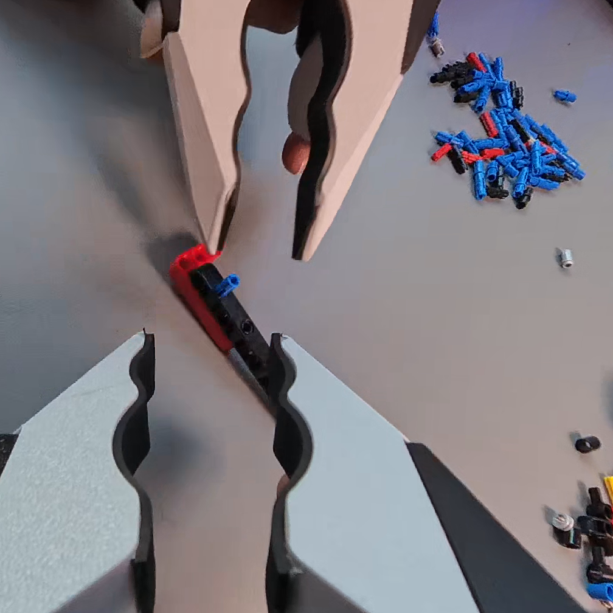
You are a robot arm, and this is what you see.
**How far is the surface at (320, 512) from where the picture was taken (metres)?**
Depth: 0.076m.

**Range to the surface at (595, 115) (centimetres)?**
It's about 42.1cm away.

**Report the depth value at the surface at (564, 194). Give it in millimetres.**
Somewhere near 356mm.

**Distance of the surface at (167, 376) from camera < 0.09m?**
no

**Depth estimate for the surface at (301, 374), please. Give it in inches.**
The surface at (301, 374) sits about 4.5in away.

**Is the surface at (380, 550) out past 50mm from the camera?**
yes

